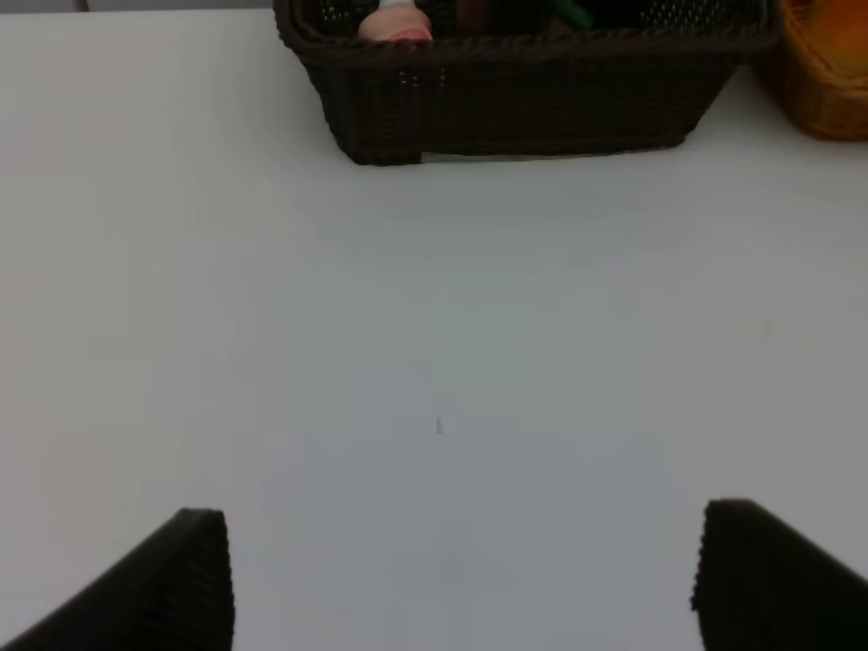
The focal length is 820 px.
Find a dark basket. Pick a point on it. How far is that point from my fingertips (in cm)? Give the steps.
Where the fingertips would meet: at (464, 530), depth ~ 12.4 cm
Dark basket: at (529, 95), depth ~ 50.8 cm
Forward = object depth - fingertip depth = 50.8 - 12.4 = 38.4 cm
Right of the fingertips ~ 5.1 cm
Down from the fingertips ~ -17.4 cm
Total distance = sqrt(forward**2 + right**2 + down**2) = sqrt(38.4**2 + 5.1**2 + (-17.4)**2) = 42.5 cm
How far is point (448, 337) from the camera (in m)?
0.480
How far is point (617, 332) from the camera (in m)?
0.489
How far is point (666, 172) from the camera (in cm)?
58.1
